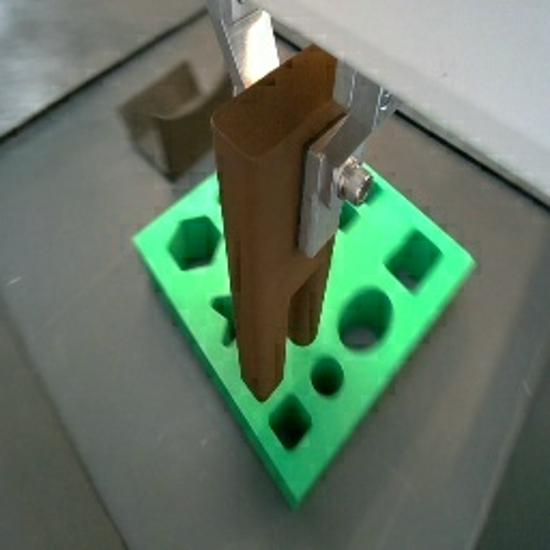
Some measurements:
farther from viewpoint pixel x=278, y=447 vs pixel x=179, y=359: pixel x=179, y=359
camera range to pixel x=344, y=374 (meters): 0.264
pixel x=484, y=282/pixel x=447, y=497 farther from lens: pixel x=484, y=282
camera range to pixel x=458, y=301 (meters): 0.349
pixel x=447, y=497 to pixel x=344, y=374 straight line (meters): 0.115
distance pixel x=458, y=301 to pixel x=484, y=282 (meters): 0.039
